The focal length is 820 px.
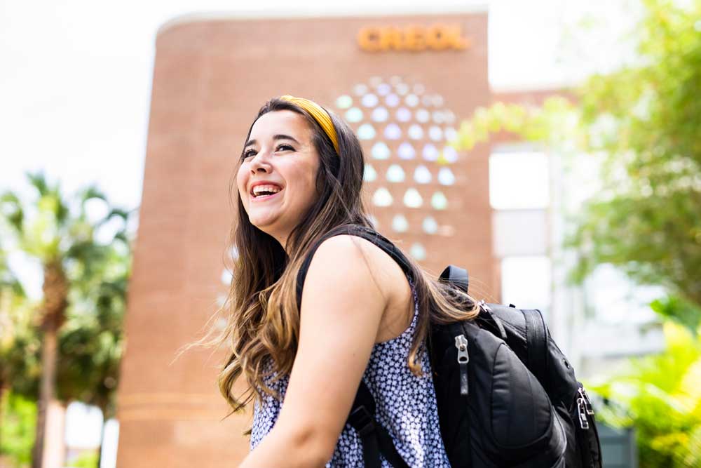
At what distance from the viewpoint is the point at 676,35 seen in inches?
319

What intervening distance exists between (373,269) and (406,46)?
40.5ft

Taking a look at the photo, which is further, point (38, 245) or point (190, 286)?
point (38, 245)

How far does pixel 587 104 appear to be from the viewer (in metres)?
9.67

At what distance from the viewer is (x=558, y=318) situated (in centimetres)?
1703

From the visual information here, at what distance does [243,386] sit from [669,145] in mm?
5856

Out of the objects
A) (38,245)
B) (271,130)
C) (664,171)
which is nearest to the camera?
(271,130)

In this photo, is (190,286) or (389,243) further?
(190,286)

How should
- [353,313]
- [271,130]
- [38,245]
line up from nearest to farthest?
[353,313] < [271,130] < [38,245]

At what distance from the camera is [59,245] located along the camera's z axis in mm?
20344

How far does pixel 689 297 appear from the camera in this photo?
10195 millimetres

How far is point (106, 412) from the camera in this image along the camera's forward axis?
27.3 metres

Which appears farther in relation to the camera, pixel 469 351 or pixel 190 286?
pixel 190 286

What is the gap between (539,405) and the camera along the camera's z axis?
146 centimetres

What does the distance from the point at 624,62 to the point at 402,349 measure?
8.67 meters

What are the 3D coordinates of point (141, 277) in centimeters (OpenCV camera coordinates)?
(-341, 71, 1333)

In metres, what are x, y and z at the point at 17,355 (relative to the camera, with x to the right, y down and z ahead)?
(-9.98, 3.64, 24.47)

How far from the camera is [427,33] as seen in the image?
1331 cm

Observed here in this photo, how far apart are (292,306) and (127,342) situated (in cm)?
1241

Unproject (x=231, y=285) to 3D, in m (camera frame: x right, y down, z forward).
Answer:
(-0.28, 0.12, 1.94)

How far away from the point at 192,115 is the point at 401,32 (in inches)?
148

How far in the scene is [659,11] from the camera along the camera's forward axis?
26.6ft

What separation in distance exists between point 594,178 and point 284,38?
5898mm
